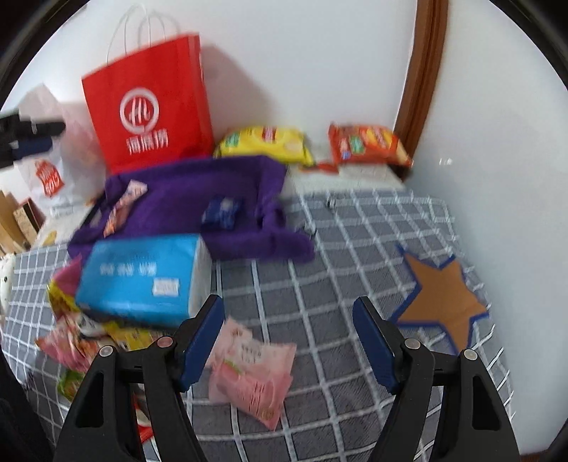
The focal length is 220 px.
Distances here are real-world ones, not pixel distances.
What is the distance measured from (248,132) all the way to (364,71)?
29.8 centimetres

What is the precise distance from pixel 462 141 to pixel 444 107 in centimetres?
9.4

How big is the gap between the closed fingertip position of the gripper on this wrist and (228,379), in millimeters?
93

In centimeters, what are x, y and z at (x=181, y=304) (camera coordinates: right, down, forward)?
(-8.9, 5.1, 16.1)

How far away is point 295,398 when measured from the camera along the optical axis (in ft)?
0.523

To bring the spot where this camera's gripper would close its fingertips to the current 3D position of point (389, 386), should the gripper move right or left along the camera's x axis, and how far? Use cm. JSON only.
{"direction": "right", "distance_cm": 3.3}

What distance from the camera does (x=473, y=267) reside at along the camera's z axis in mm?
283

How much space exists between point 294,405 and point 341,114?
1.780 ft

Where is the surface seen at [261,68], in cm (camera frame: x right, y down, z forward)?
(-5.5, -34.9, 33.7)

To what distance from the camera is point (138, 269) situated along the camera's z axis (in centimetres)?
17.3

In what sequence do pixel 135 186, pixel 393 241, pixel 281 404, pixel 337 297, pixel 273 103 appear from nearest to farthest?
pixel 281 404, pixel 337 297, pixel 393 241, pixel 135 186, pixel 273 103

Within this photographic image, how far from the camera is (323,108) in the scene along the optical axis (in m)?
0.427

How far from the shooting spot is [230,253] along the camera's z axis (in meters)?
0.244

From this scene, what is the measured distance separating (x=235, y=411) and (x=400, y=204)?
37.5 cm

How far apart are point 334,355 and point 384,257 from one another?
14.4 centimetres

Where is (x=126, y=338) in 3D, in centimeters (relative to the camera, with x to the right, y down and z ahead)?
(-13.2, 7.8, 12.9)

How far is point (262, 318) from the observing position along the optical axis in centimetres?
21.3

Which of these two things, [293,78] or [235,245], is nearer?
[235,245]

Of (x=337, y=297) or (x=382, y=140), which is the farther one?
(x=382, y=140)

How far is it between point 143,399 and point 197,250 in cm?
16.9

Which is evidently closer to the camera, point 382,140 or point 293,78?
point 293,78

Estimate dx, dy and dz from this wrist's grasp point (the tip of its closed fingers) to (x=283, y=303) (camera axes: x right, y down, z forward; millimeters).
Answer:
(-7, 28, 95)

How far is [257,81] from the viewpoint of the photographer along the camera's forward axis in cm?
35.8

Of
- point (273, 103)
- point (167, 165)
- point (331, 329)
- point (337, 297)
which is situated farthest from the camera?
point (273, 103)

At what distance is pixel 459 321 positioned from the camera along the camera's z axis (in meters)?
0.196

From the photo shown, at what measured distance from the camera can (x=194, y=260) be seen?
0.189 m

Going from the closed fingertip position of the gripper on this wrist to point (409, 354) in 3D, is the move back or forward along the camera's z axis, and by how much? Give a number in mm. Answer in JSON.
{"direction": "back", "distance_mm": 68}
